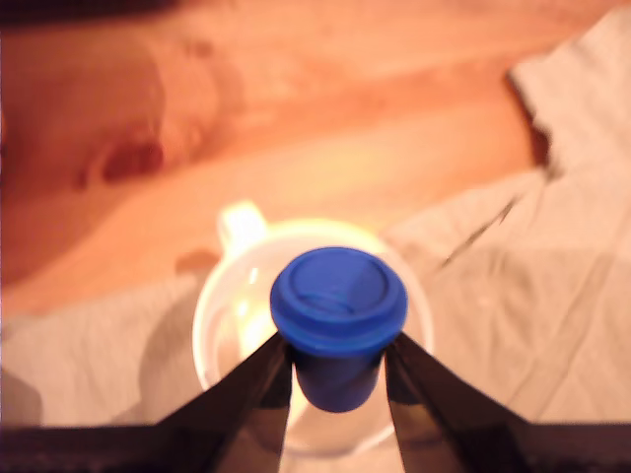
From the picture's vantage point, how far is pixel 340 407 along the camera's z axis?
12.6 centimetres

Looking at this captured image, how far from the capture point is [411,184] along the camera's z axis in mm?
286

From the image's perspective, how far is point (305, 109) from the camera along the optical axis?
30.2 centimetres

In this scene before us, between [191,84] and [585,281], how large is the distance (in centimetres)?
27.7

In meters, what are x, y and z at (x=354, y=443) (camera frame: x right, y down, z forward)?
(0.011, 0.064, 0.139)

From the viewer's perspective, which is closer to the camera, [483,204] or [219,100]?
[483,204]

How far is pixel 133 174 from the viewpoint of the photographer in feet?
0.855

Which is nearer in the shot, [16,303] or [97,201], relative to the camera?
[16,303]

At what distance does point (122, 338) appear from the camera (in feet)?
0.679

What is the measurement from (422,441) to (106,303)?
0.169 metres

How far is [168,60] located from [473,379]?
0.907 ft

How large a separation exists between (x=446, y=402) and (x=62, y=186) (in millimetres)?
244

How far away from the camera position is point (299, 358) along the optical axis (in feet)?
0.370

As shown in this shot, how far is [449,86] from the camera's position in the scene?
1.085ft

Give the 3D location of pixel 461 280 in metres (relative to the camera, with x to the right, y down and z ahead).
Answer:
(0.082, 0.023, 0.255)

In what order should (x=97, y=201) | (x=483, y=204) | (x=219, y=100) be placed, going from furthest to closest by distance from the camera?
(x=219, y=100)
(x=483, y=204)
(x=97, y=201)

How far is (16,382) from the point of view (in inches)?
7.65

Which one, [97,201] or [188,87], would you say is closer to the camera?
[97,201]

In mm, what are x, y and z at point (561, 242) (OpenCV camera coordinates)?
(149, 2, 275)

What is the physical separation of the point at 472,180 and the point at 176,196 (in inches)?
7.38

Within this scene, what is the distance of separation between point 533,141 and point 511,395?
18.1 cm

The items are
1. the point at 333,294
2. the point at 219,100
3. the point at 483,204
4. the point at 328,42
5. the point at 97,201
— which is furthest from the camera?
the point at 328,42

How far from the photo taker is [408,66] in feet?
1.098
